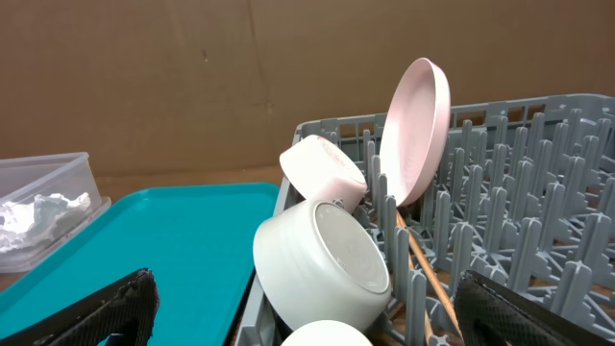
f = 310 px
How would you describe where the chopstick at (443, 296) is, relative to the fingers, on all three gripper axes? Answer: 116 millimetres to the right, 132 millimetres down, 122 millimetres forward
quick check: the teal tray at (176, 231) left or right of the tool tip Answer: Left
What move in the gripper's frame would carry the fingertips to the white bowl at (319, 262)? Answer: 9 millimetres to the right, 64 millimetres down, 85 millimetres forward
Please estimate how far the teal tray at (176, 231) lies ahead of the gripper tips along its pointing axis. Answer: Roughly 319 millimetres
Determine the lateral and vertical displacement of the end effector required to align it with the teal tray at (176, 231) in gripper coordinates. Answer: 197 millimetres to the left, 207 millimetres down
